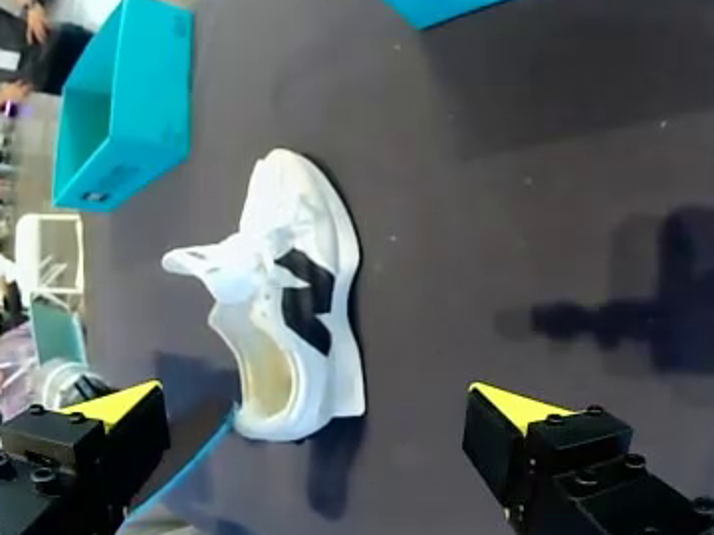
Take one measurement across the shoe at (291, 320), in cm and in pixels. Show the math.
Physical size ≈ 21.9 cm
Edge pixels: (242, 210), (333, 415)
Size in pixels = sqrt((333 - 242)^2 + (415 - 210)^2) = 224 px
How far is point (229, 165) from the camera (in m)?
0.555
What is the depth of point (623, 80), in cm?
24.2
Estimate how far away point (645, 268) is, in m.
0.234
